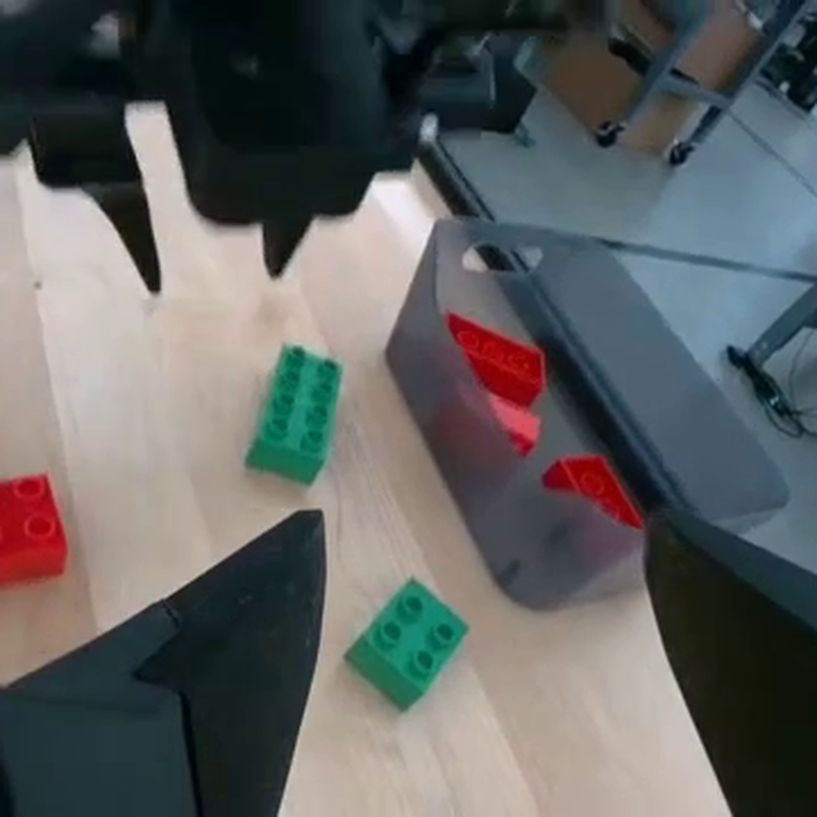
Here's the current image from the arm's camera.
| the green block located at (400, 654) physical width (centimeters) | 4.0 |
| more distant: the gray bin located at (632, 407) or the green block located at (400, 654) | gray bin |
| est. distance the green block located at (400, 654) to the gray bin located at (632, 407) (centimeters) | 22.2 |
